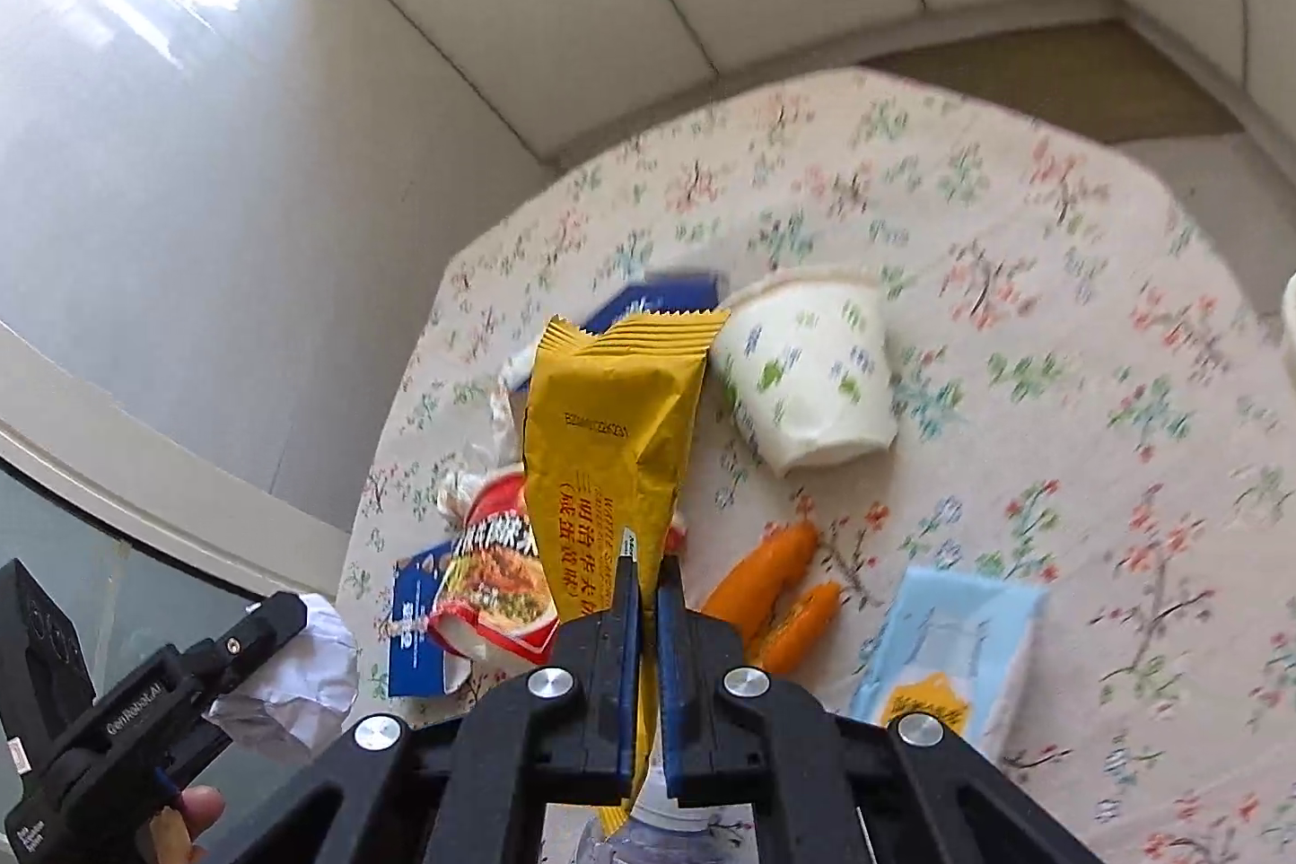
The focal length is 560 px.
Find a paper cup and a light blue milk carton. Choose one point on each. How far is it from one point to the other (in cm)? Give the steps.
Paper cup: pixel (800, 354), depth ≈ 21.8 cm
Light blue milk carton: pixel (954, 641), depth ≈ 14.4 cm
Difference across the image ≈ 10.2 cm
Depth difference = 21.8 - 14.4 = 7.4 cm
Distance = sqrt(difference across the image^2 + depth difference^2) = sqrt(10.2^2 + 7.4^2) = 12.6 cm
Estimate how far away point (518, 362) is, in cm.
32.7
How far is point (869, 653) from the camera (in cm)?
18.5
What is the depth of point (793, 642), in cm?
18.9
